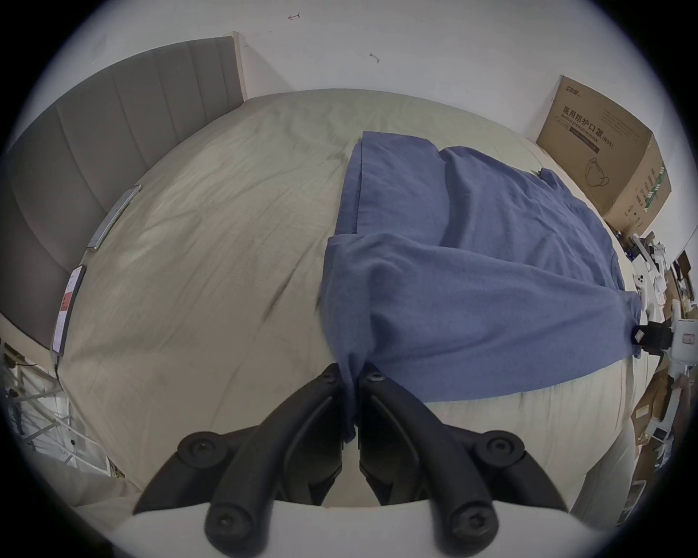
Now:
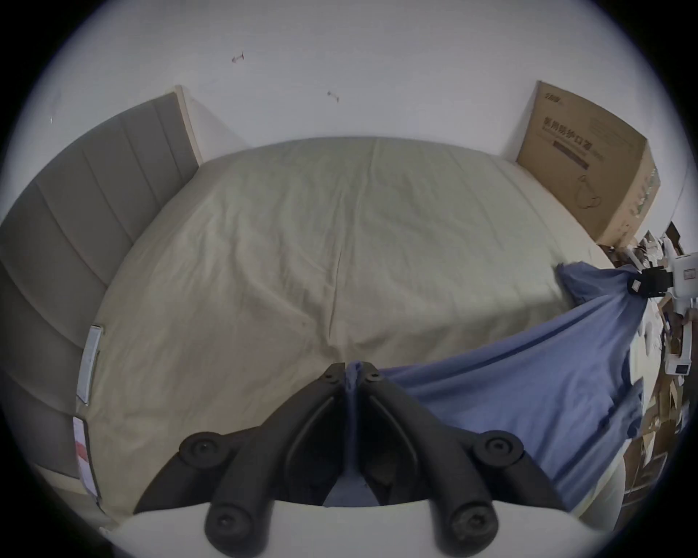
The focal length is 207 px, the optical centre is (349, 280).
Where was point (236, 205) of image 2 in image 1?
[287, 113]
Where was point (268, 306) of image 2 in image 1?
[316, 149]
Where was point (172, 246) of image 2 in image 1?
[226, 134]
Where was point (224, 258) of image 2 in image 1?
[278, 133]
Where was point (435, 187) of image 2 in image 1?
[455, 127]
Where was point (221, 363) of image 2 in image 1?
[268, 174]
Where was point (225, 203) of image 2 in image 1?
[277, 113]
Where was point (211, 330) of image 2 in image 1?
[262, 160]
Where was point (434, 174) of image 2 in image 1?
[455, 121]
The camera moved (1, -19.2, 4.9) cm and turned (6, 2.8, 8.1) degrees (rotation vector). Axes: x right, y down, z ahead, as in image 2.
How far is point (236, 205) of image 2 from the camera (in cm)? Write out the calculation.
Same point in image 1: (287, 113)
Lens distortion: too large to triangulate
Depth ≈ 38.2 cm
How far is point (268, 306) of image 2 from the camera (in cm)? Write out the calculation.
Same point in image 1: (316, 149)
Lens distortion: too large to triangulate
Depth ≈ 23.9 cm
